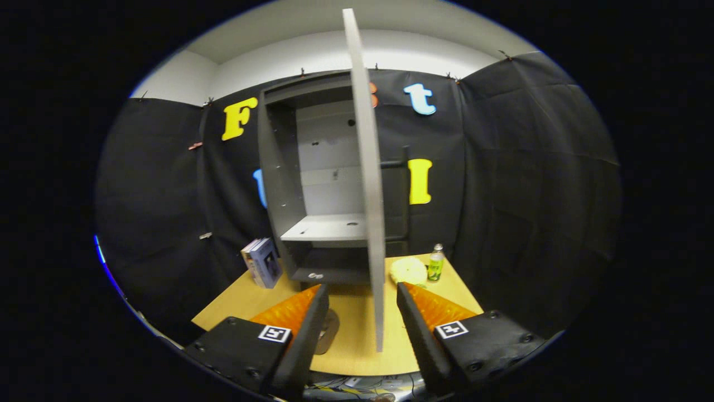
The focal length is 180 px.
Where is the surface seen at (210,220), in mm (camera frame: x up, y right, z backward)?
(-88, -966, -880)

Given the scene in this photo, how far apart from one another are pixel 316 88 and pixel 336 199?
53.0cm

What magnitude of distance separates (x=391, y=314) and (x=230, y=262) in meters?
1.047

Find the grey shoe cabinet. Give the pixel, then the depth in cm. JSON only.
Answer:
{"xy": [278, 167], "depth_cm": 59.9}

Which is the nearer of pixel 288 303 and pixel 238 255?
pixel 288 303

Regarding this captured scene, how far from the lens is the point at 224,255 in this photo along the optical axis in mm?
921

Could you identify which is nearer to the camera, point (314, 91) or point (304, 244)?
point (314, 91)

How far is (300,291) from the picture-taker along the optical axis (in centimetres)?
69.3

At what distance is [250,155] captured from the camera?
0.844 metres

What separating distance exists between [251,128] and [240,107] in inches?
9.34

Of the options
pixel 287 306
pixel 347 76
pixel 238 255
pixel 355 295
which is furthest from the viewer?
pixel 238 255

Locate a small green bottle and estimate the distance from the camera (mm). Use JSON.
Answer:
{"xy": [435, 262], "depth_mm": 690}

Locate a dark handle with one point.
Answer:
(406, 189)

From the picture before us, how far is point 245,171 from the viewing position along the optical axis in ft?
2.839

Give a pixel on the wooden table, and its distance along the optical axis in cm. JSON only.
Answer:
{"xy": [245, 301], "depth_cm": 60.1}

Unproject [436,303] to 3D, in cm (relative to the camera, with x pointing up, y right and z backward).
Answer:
(-7.3, 5.0, -9.9)

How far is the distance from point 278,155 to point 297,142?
175 mm

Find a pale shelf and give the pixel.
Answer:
(327, 226)

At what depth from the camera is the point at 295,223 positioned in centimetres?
71.9

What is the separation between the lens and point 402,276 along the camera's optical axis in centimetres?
69.7

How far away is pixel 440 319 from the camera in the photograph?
81mm

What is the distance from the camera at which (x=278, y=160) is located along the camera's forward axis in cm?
59.7
